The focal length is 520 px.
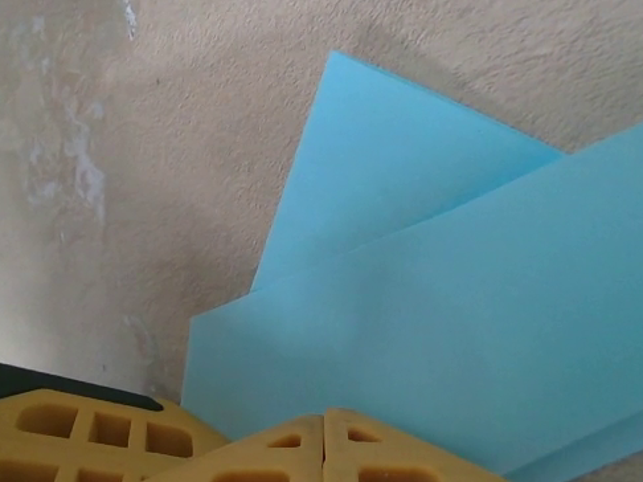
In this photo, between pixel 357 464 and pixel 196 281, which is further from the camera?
pixel 196 281

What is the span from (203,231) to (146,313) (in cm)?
3.2

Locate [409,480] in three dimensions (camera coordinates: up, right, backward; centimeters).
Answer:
(-3.3, 1.2, -7.2)

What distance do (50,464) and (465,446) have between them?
6.9 centimetres

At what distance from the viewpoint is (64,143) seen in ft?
0.455

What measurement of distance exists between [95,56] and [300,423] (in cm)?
9.8

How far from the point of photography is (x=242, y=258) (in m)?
0.108

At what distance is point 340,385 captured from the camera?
0.309 ft

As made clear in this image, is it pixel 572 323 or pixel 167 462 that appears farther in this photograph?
pixel 167 462

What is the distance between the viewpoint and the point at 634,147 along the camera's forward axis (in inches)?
2.48

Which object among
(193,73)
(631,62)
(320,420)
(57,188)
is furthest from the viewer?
(57,188)

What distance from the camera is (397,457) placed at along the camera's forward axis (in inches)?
2.88

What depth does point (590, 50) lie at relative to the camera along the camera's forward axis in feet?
0.217

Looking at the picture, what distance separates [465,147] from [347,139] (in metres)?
0.020

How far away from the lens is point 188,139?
0.111 meters

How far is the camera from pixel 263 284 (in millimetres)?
103

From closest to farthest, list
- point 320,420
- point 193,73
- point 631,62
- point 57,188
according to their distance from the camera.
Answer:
1. point 631,62
2. point 320,420
3. point 193,73
4. point 57,188

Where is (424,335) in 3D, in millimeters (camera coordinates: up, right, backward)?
(-15, 16, -83)

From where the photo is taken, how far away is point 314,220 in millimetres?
94

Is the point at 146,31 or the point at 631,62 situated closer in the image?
the point at 631,62

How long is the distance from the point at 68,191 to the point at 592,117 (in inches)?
5.03

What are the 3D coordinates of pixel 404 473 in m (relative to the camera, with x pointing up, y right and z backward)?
(-0.032, 0.011, -0.071)

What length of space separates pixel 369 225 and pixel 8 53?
12.5 centimetres
